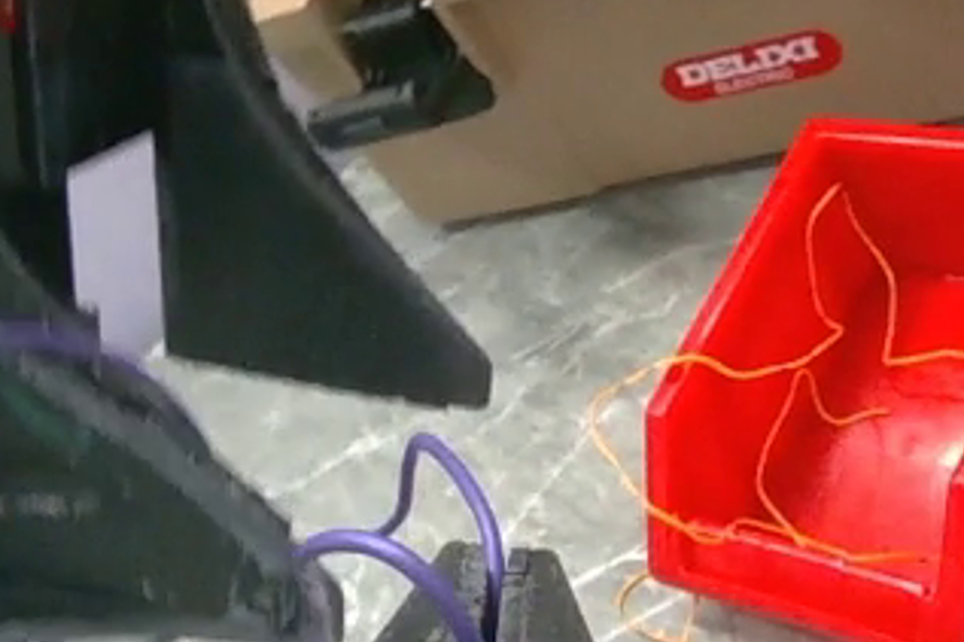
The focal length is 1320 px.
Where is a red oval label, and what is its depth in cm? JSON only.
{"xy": [789, 59], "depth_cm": 55.3}
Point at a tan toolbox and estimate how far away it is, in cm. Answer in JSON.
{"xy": [889, 13], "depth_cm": 52.2}
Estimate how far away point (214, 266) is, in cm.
29.1
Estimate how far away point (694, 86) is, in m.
0.573
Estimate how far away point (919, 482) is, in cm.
48.4
